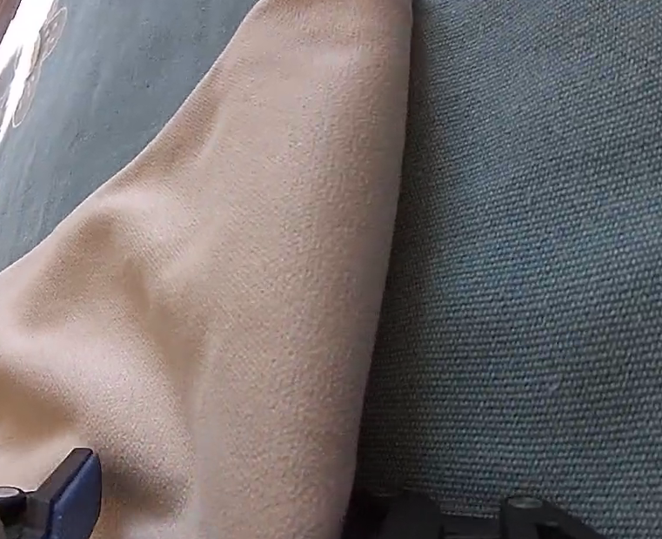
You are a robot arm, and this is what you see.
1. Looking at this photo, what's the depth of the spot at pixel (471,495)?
Roughly 11.9 centimetres.
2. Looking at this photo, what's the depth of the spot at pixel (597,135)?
Roughly 12.0 centimetres.
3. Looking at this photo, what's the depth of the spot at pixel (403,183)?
Roughly 15.9 centimetres.
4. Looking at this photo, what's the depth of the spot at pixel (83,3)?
Roughly 45.9 centimetres.
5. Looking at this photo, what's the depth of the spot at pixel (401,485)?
Roughly 13.3 centimetres.
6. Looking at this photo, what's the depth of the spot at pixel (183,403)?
Roughly 13.5 centimetres.
